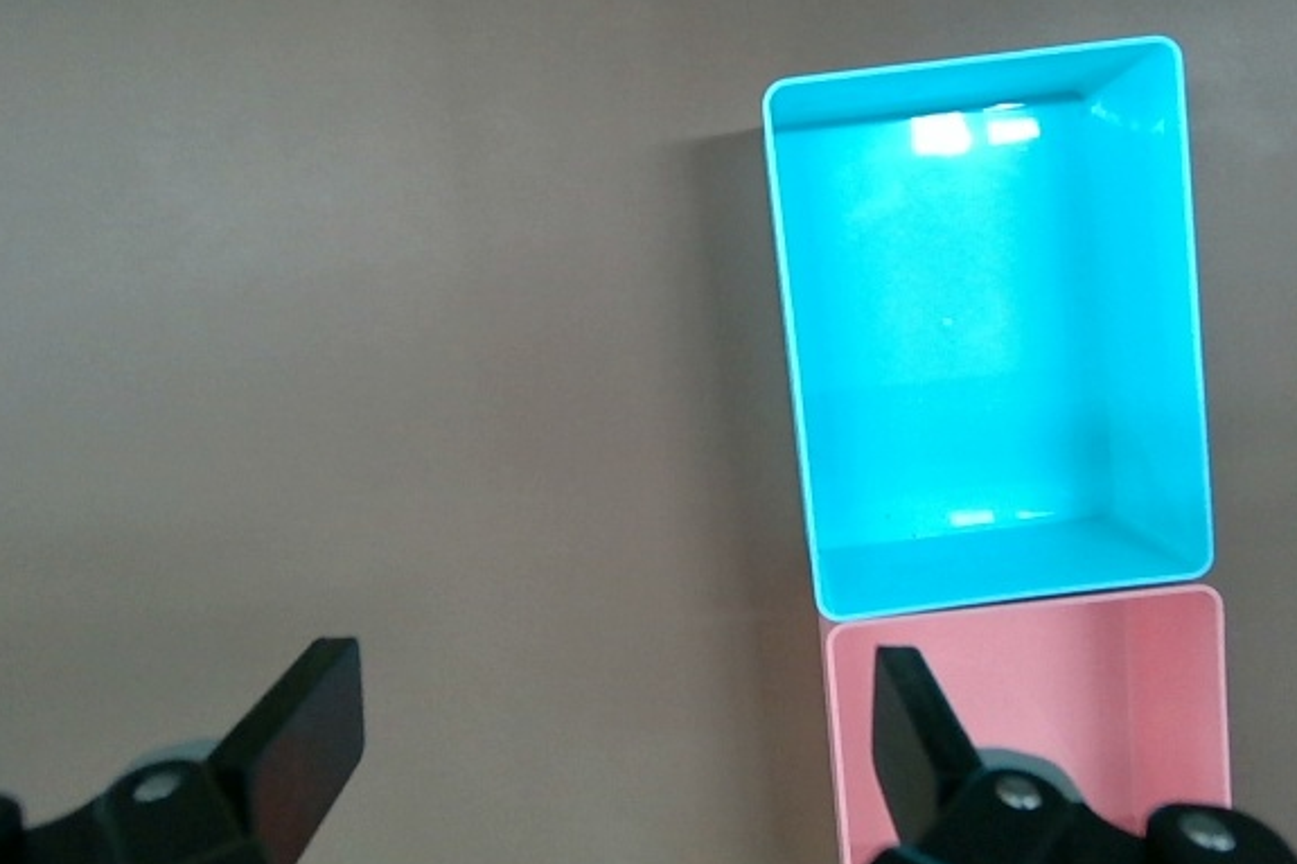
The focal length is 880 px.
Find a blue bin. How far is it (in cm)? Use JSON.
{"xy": [984, 213], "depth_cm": 60.6}
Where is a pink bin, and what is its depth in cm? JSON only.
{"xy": [1106, 686], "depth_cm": 63.1}
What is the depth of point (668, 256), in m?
0.61
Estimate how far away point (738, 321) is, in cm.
61.1
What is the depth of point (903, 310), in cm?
61.1
